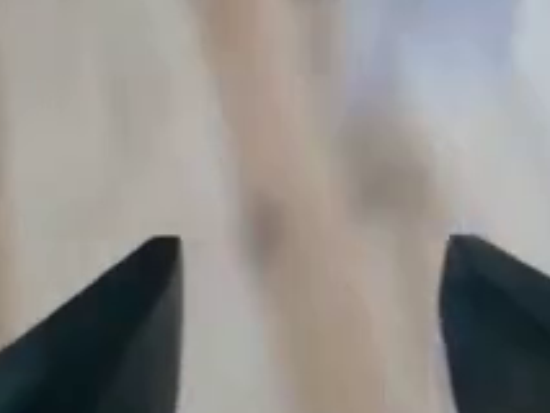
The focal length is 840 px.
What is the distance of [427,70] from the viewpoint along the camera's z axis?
1.199ft

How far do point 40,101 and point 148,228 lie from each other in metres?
0.085

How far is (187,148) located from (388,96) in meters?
0.089

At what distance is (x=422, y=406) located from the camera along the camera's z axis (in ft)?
0.930

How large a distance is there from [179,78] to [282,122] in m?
0.052

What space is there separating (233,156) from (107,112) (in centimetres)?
6.0

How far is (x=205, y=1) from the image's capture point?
0.392 meters

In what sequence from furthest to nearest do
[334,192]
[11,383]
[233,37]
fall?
[233,37]
[334,192]
[11,383]

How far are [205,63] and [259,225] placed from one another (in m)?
0.090

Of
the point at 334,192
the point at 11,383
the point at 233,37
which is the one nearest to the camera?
the point at 11,383

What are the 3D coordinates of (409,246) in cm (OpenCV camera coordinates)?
(5.0, 1.4, 31.7)

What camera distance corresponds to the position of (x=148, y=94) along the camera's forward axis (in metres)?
0.359

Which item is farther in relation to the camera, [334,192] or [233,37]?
[233,37]

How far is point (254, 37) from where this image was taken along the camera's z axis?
377 millimetres

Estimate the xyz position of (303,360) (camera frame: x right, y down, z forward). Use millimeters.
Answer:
(9, 52, 292)

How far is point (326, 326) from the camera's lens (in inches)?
11.80

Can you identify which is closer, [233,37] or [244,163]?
[244,163]

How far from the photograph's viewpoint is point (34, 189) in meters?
0.332

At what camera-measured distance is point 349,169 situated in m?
0.337

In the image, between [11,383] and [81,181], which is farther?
[81,181]

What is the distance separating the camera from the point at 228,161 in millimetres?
340

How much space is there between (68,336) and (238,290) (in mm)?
233

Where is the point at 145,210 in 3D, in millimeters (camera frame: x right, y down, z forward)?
(-51, 1, 326)
